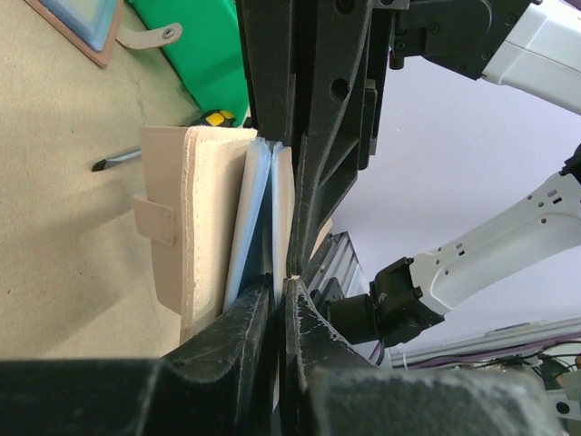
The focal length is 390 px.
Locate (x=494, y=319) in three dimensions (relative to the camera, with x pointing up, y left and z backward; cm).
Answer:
(-20.6, -41.6, -77.8)

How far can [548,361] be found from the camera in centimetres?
76.5

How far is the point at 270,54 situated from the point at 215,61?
236 mm

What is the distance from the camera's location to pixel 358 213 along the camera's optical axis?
790 millimetres

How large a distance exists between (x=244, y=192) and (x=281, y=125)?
0.052 meters

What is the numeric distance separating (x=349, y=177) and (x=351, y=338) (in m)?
0.338

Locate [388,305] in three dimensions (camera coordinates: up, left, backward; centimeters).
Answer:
(-10.6, -11.8, -46.7)

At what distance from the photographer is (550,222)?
366 millimetres

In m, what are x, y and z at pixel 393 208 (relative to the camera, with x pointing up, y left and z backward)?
(0.019, -0.204, -0.766)

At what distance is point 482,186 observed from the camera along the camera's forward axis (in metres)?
0.704

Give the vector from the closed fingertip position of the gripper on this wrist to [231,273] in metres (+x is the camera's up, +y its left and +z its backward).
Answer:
(0.008, 0.014, 0.028)

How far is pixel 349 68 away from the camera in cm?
15.5

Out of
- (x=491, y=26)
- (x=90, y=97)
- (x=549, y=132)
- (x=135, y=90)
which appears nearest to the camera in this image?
(x=491, y=26)

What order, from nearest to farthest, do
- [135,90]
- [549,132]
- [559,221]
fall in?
1. [135,90]
2. [559,221]
3. [549,132]

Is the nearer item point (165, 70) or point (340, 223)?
point (165, 70)

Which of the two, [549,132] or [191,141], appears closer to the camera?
[191,141]

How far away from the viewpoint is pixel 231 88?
38.1cm

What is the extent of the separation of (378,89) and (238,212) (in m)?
0.118

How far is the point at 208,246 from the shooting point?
116 millimetres

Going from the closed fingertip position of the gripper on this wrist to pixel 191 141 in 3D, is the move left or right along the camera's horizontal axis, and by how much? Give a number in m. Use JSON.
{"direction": "left", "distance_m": 0.023}

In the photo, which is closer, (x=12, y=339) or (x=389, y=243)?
(x=12, y=339)

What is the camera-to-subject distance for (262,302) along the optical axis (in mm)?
112

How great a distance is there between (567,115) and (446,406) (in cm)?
77.7

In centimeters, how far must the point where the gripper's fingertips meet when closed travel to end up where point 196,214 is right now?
5.1

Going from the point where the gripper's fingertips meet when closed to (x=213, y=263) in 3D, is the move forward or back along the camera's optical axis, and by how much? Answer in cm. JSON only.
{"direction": "back", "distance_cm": 3.0}

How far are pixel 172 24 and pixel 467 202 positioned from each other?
59.8cm

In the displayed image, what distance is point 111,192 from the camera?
0.861ft
